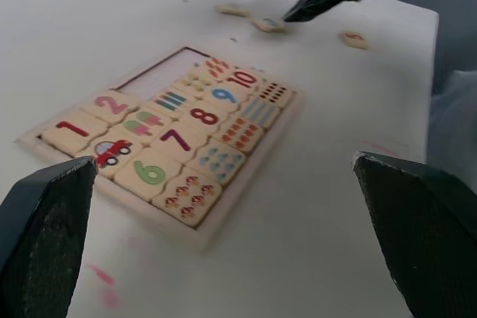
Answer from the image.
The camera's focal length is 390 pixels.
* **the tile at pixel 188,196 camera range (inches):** 8.4
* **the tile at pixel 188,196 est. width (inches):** 1.1
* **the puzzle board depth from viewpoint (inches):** 10.0
